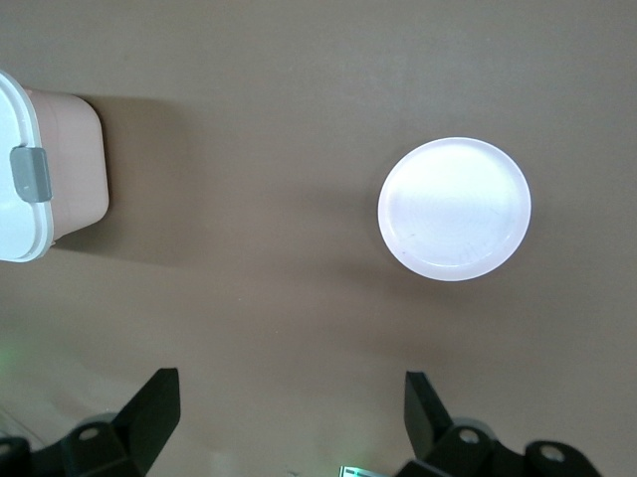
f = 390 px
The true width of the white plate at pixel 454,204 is 18.5 cm.
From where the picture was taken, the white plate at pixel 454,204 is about 49.5 cm away.
